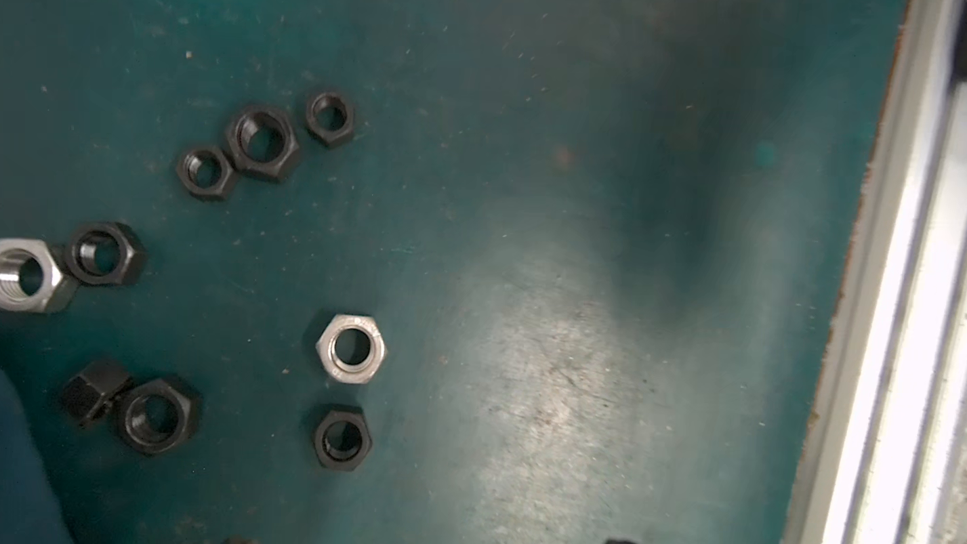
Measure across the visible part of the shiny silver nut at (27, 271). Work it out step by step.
Physical size: about 2.3 cm
Opposite edges: (25, 312), (29, 239)
Apparent size = sqrt((29 - 25)^2 + (312 - 239)^2) = 73 px
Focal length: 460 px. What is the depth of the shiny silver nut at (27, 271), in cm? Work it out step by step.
Distance from the camera = focal length * physical size / apparent size = 460 * 2.3 / 73 = 14.5 cm
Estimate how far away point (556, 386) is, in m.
0.190
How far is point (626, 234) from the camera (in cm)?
19.3
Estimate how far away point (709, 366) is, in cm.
20.1
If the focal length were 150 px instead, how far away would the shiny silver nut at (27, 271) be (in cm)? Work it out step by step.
Distance from the camera = focal length * physical size / apparent size = 150 * 2.3 / 73 = 4.7 cm
